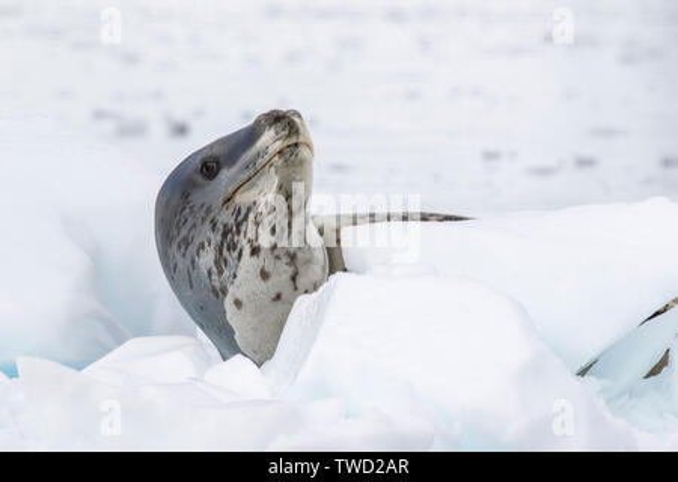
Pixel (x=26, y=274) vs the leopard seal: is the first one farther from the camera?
yes

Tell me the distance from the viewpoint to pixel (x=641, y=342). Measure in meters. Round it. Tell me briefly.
Pixel (x=641, y=342) sits 3.3m from the camera.

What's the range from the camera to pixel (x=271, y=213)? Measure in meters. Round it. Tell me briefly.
The depth of pixel (x=271, y=213) is 3.3m.

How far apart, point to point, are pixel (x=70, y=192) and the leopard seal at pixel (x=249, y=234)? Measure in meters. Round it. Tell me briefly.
The straight-line distance between pixel (x=70, y=192) and the leopard seal at pixel (x=249, y=234) is 1.2m.

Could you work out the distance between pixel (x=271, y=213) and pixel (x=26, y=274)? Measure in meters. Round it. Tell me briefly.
A string stretched from pixel (x=271, y=213) to pixel (x=26, y=274) would measure 0.9m.

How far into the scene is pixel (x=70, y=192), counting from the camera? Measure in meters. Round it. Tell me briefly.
Seen from the camera, pixel (x=70, y=192) lies at a depth of 4.4m.

